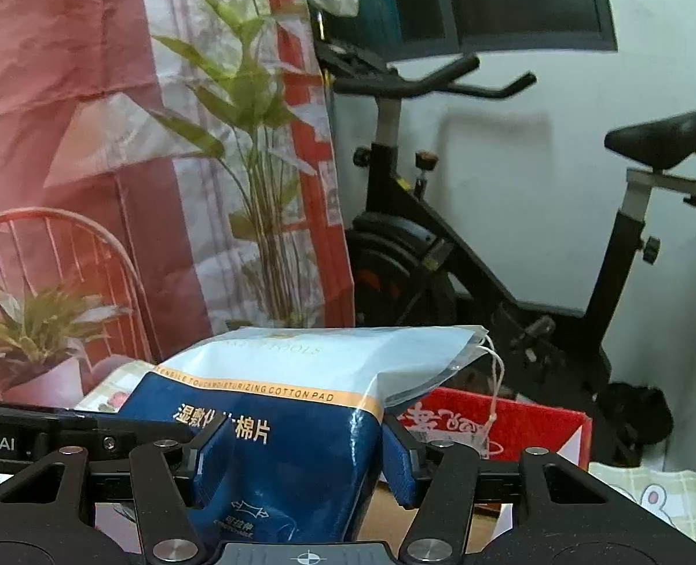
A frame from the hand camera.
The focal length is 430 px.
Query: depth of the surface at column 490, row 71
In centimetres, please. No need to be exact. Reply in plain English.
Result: It's about 103 centimetres away.
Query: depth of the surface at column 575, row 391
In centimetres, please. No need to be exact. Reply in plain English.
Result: It's about 89 centimetres away.
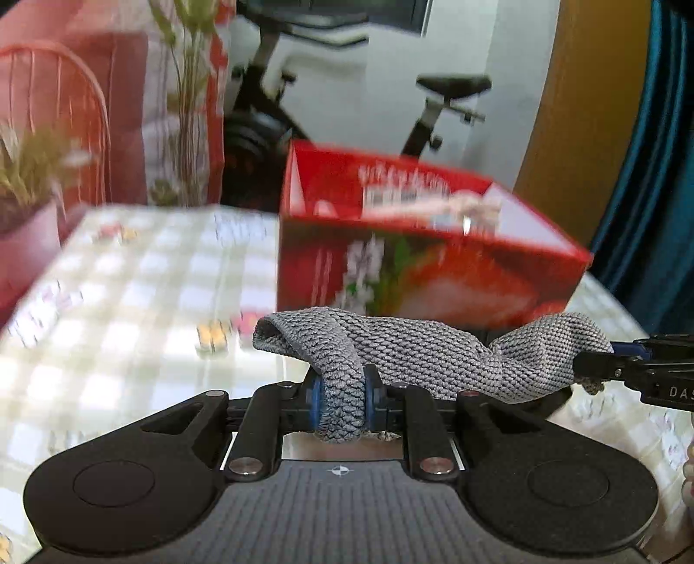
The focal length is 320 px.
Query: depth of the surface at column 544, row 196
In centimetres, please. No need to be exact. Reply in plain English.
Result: It's about 70 centimetres away.
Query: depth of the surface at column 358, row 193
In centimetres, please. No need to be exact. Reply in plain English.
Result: It's about 43 centimetres away.
